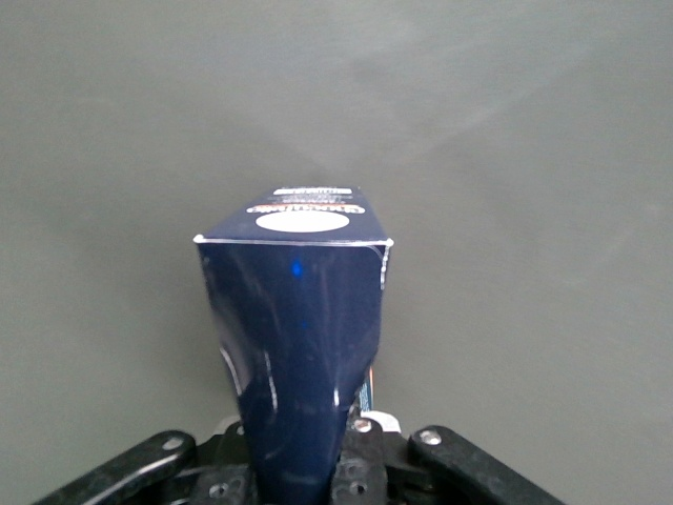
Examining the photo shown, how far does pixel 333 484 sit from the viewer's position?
3.36 inches

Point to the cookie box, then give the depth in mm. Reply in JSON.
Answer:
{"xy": [300, 347], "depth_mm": 88}

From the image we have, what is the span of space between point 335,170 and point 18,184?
17.6cm

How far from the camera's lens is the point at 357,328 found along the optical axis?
0.301 ft

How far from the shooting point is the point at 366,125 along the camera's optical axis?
0.751 ft

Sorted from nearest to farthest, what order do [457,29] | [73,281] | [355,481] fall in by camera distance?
[355,481], [457,29], [73,281]

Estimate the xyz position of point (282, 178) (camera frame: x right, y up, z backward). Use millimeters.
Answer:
(-33, 46, -234)

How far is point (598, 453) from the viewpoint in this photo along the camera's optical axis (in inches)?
12.35

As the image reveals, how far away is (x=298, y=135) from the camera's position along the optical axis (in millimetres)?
228

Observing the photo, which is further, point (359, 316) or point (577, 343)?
point (577, 343)

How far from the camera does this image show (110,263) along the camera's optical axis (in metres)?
0.24

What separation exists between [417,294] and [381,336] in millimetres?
37

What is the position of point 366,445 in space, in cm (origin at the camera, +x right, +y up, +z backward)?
(0.7, -4.8, -10.5)

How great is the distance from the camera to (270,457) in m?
0.10

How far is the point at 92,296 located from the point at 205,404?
0.329ft

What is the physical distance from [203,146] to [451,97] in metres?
0.14

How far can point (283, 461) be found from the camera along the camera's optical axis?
0.308ft

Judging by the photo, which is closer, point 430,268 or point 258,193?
point 258,193
